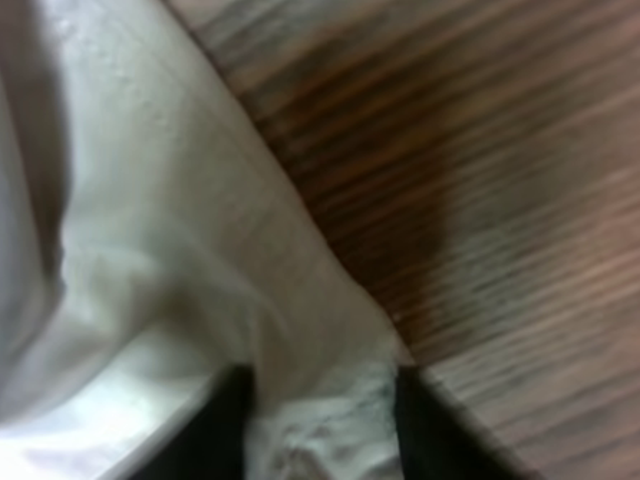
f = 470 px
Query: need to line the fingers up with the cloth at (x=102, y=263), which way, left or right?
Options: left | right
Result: left
